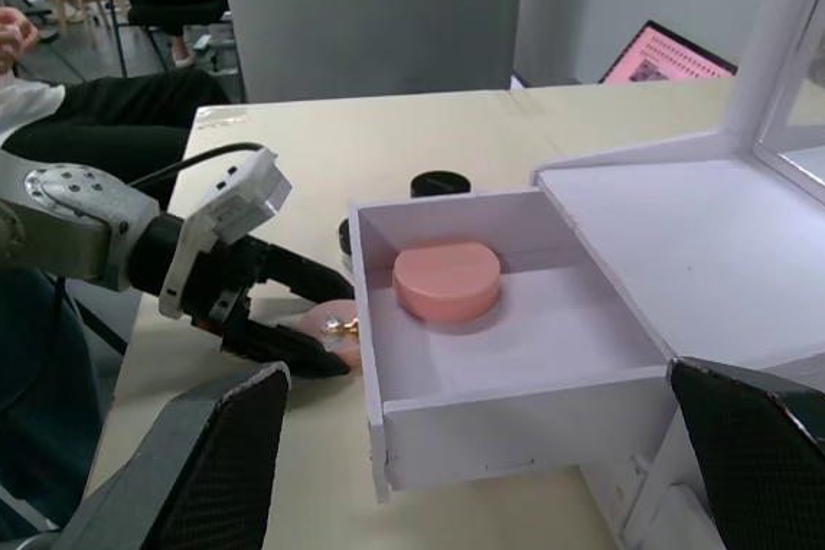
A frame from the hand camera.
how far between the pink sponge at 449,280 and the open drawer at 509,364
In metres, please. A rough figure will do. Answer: They're about 0.05m apart.
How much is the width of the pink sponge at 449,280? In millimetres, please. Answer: roughly 50mm
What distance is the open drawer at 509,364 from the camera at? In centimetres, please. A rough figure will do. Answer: That's 25cm.
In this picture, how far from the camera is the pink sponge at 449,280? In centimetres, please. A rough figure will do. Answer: Somewhere near 27cm.
